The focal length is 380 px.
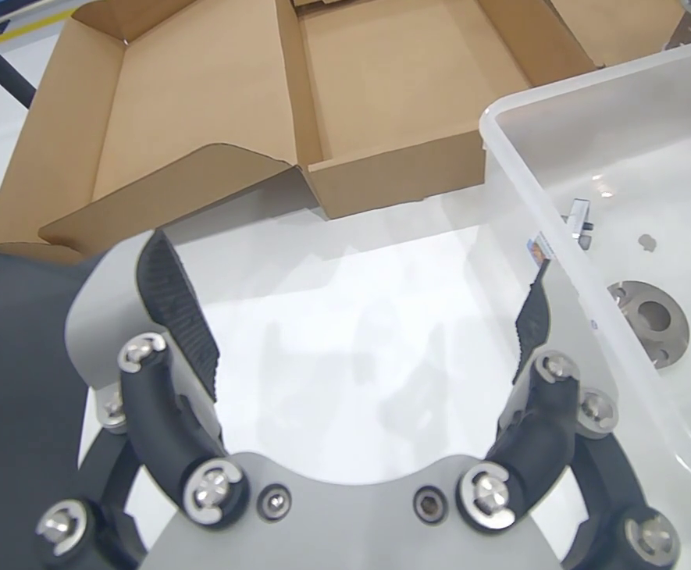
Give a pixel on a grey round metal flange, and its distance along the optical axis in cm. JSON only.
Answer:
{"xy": [650, 316], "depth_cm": 22.5}

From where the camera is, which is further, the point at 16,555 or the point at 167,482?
the point at 16,555

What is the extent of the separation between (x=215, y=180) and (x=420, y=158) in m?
0.138

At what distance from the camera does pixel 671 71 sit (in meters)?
0.222

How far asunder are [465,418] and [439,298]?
7.5 cm

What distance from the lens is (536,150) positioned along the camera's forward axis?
9.95 inches

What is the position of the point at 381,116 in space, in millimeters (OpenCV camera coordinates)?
(33, -154, 331)

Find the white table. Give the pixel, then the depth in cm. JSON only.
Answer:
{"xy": [389, 219], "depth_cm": 28.8}

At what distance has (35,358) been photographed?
452 mm

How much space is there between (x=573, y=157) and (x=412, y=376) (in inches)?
7.87

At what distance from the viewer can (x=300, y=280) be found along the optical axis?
0.919ft

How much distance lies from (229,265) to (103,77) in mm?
262

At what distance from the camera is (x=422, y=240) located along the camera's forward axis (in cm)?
27.8

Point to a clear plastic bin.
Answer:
(505, 126)

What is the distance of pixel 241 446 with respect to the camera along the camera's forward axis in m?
0.245

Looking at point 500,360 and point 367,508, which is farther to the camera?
point 500,360

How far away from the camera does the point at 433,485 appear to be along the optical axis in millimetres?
67

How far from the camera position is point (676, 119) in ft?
0.869

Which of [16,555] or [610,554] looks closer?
[610,554]

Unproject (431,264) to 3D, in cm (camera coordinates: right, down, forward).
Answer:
(6.1, -1.5, 27.0)
